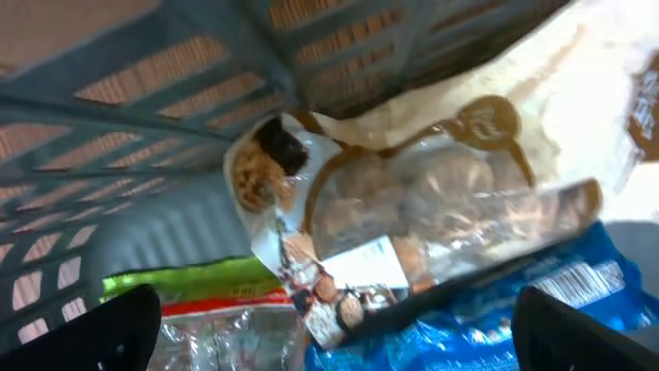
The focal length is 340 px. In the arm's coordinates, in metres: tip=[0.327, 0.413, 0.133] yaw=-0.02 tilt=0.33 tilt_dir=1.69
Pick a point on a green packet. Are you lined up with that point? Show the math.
Green packet: at (228, 277)
Where the gripper would land: (336, 228)
Error right in the picture ≈ -0.067 m
Error up in the picture ≈ -0.037 m
Picture right, in the arm's axes = (cos(yaw), sin(yaw)) = (cos(-0.02), sin(-0.02)) = (1.000, -0.020)
Picture up, in the arm's axes = (-sin(yaw), cos(yaw)) = (0.020, 1.000)
Move = error right × picture right + error up × picture up = -0.067 × (1.000, -0.020) + (-0.037) × (0.020, 1.000) = (-0.068, -0.036) m
Goal = tip + move = (0.327, 0.413) + (-0.068, -0.036) = (0.259, 0.377) m
Length of the move = √((-0.068)² + (-0.036)²) = 0.077 m
Lined up (within 0.02 m)? 0.077 ≥ 0.02, so no
